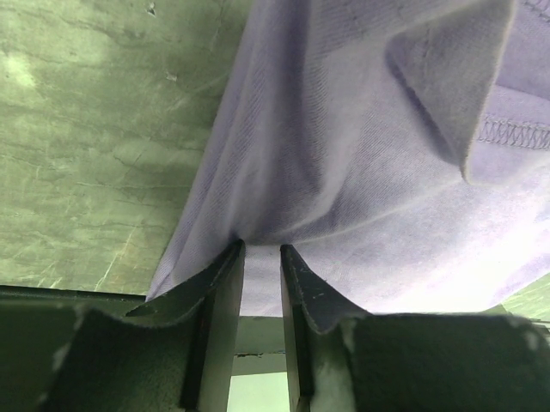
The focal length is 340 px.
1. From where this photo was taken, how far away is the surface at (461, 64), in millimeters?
100 mm
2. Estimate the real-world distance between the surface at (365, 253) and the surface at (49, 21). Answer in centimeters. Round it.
15 cm
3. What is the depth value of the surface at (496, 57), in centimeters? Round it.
10 cm
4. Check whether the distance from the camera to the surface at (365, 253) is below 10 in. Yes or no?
yes
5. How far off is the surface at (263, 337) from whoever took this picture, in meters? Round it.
0.24 m
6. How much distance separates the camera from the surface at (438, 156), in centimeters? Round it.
13 cm
